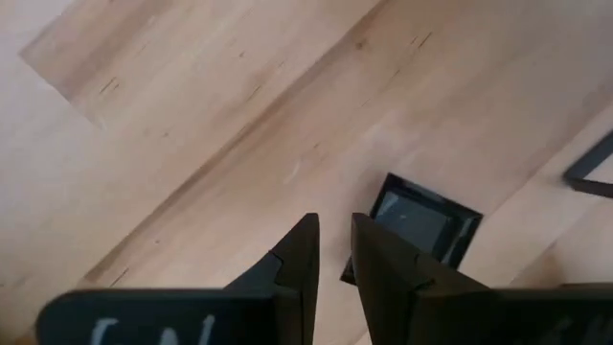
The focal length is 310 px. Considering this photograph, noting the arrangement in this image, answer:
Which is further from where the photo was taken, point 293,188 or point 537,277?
point 537,277

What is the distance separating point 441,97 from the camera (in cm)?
17.2

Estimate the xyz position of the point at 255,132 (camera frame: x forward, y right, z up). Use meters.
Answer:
(0.160, -0.028, 0.022)

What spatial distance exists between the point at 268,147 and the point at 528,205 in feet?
0.537

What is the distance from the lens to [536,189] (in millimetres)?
190

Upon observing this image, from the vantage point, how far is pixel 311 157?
6.55 inches

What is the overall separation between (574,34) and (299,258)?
0.210 metres

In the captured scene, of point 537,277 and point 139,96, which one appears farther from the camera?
point 537,277

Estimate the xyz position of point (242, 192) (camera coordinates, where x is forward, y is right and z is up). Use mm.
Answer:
(163, -35, -9)

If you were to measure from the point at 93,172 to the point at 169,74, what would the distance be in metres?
0.061

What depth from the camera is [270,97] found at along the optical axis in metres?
0.158

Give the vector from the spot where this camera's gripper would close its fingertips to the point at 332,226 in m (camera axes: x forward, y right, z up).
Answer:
(0.065, 0.003, -0.010)

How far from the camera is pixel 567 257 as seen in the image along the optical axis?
0.202 meters

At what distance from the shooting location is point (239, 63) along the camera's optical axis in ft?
0.505

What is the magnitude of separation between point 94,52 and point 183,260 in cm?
11.0

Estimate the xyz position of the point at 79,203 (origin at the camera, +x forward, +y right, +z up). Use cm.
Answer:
(15.2, -11.4, -1.4)

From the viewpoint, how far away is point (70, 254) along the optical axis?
15.5cm

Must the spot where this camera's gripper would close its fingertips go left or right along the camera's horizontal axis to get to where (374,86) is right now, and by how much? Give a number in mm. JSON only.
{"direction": "right", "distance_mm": 25}

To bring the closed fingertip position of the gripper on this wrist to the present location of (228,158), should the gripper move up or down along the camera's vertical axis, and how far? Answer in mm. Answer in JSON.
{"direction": "up", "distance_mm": 28}

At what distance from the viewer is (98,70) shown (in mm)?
145

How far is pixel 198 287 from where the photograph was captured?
0.168 m

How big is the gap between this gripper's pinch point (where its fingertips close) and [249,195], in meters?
0.069

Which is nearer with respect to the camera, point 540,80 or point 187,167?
point 187,167

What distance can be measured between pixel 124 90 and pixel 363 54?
0.396 ft

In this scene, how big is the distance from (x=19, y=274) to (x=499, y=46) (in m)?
0.279
